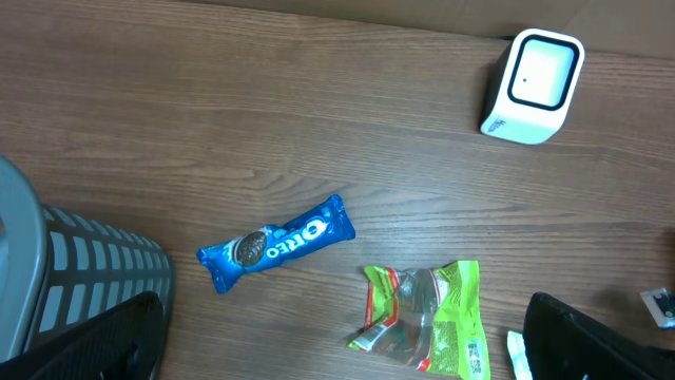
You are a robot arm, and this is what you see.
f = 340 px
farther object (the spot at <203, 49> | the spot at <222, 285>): The spot at <203, 49>.
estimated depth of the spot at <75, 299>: 0.239 m.
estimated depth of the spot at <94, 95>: 0.493 m.
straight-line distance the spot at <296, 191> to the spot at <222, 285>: 0.152 m.
